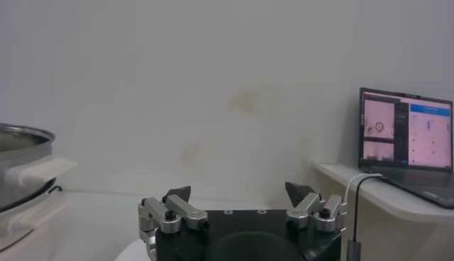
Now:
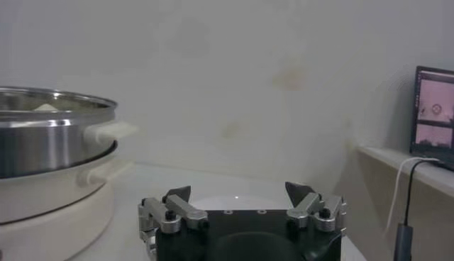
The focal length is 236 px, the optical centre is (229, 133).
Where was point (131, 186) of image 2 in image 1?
[79, 219]
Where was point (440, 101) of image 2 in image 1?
[382, 119]
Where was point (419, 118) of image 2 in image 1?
[365, 135]
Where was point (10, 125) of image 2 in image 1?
out of view
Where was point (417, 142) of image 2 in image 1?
[364, 157]
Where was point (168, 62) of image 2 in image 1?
[121, 86]
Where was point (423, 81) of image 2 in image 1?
[366, 101]
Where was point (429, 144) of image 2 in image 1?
[375, 159]
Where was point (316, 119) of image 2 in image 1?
[272, 139]
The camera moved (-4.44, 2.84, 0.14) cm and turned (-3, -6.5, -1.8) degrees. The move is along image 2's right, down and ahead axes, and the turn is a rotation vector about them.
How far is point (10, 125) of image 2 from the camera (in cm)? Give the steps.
Match in image 1: out of view, so can't triangulate
Depth ≈ 24.6 cm
